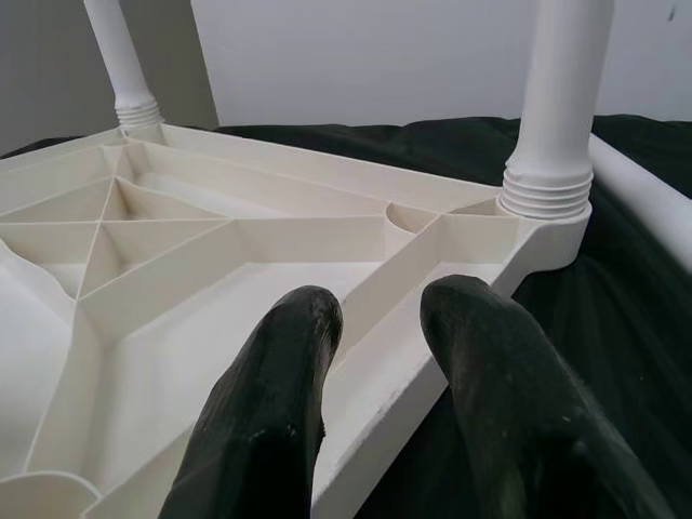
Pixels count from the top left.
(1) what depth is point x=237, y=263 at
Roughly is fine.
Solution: 27 centimetres
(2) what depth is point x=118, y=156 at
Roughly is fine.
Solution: 43 centimetres
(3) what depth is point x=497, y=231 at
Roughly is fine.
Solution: 24 centimetres
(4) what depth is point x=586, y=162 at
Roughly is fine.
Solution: 23 centimetres
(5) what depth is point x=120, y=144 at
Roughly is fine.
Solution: 44 centimetres
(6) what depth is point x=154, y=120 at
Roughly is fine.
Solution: 47 centimetres
